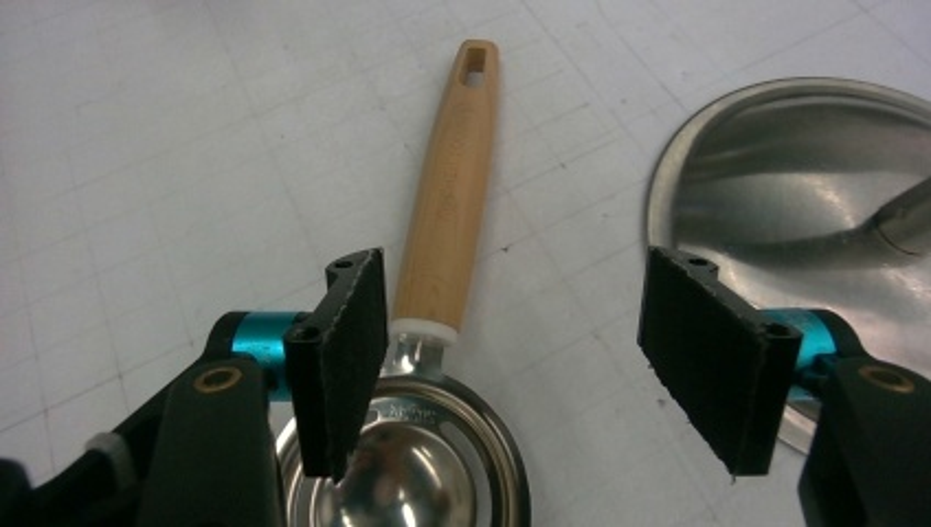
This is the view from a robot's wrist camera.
Input: For the log: distance between the steel bowl at pixel column 787, row 183 and the wooden handle at pixel column 453, row 187 (meters)? Just the number.
Output: 0.12
Input: Would a 0.04 m slot accommodate the wooden handle widthwise?
Output: Yes
